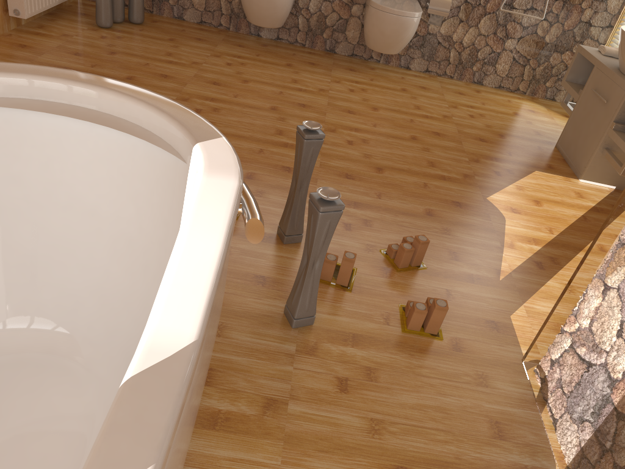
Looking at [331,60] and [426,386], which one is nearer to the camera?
[426,386]

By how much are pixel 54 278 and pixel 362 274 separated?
1.05 metres

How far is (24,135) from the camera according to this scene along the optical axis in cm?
128

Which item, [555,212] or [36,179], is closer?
[36,179]

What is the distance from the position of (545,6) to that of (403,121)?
59.2 inches

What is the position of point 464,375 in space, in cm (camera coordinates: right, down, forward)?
(47, 44, 169)

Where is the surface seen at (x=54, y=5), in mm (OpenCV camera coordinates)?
(-1693, -1505, 3554)

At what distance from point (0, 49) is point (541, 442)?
10.8 feet

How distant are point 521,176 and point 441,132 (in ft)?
1.87

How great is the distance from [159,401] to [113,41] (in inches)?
132

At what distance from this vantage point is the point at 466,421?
60.6 inches

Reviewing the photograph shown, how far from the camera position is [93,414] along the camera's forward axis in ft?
4.21

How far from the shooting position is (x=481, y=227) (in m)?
2.46

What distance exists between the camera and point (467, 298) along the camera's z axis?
6.59ft

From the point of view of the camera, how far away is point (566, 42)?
4.06 metres

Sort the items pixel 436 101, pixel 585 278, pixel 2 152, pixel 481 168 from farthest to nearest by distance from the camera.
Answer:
pixel 436 101
pixel 481 168
pixel 585 278
pixel 2 152

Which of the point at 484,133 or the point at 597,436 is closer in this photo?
the point at 597,436

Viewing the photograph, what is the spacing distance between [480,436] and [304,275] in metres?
0.67

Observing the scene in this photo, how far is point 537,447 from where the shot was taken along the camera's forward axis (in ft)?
4.97

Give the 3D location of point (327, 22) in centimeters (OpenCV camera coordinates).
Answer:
(11, -160, 410)

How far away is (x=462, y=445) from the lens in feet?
4.83

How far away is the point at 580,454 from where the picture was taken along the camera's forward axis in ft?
4.54

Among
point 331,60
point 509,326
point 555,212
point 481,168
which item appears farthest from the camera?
point 331,60
